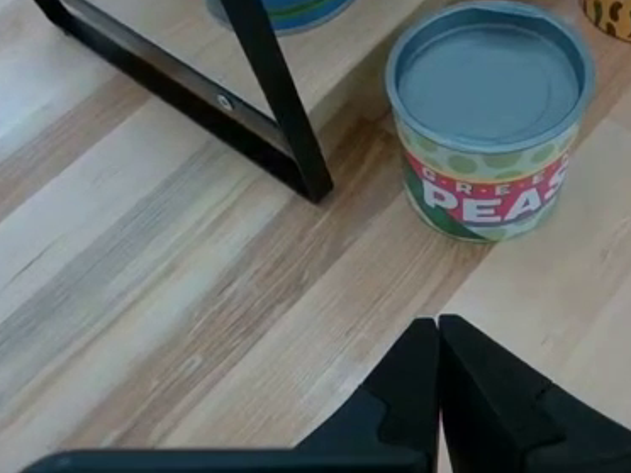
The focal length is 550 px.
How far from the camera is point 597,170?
8.03 inches

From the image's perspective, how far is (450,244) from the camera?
0.20 metres

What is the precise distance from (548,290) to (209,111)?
0.16 m

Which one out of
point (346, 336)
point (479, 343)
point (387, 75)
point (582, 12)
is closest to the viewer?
point (479, 343)

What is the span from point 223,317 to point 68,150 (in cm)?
12.3

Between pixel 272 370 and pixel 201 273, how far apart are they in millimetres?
51

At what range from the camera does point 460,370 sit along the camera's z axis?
0.266 ft

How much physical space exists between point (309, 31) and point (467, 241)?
0.324 ft

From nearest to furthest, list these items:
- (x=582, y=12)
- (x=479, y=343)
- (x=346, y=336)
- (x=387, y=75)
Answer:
(x=479, y=343), (x=387, y=75), (x=346, y=336), (x=582, y=12)

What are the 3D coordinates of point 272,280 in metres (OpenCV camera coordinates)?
(-0.016, 0.017, 0.215)

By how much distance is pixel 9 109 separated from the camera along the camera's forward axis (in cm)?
29.5

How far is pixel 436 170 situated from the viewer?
173 millimetres

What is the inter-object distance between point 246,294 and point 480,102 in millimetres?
111

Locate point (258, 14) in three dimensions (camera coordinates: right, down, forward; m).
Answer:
(-0.015, -0.059, 0.150)

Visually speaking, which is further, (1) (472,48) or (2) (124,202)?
(2) (124,202)

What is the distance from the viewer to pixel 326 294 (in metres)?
0.21

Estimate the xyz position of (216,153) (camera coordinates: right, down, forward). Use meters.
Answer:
(-0.043, -0.037, 0.252)

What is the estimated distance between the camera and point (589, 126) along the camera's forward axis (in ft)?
0.70

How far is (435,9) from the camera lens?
8.43 inches

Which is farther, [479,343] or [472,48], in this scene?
[472,48]

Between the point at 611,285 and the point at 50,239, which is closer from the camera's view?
the point at 611,285

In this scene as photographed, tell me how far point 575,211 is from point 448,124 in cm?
6.9

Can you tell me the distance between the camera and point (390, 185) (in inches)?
8.77
